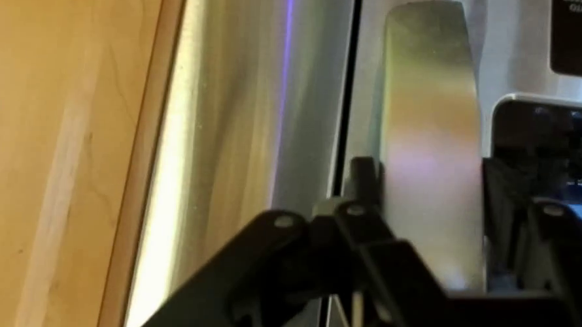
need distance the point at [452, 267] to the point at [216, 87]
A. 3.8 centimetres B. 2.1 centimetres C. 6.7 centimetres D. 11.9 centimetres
D. 11.9 centimetres

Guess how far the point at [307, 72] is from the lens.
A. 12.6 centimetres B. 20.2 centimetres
B. 20.2 centimetres

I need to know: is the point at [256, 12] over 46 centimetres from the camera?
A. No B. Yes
A. No

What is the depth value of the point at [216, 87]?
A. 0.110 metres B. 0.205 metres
B. 0.205 metres

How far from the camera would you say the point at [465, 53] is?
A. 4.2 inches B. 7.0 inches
B. 7.0 inches

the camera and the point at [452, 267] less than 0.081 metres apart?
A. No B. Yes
A. No

